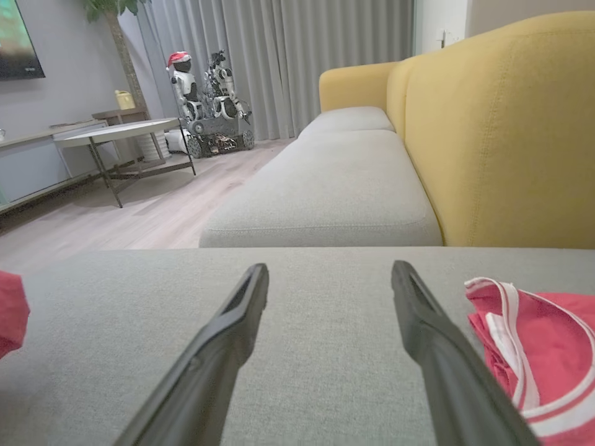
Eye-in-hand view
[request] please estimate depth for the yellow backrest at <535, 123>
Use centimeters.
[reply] 44.3 cm.
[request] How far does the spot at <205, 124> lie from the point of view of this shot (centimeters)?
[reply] 345.4 cm.
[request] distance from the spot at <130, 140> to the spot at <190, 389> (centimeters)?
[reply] 390.3 cm.
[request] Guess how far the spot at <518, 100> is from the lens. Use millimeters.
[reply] 444 mm.
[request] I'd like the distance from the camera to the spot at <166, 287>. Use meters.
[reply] 0.435 m.
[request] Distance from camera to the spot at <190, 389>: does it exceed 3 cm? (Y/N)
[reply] Y.
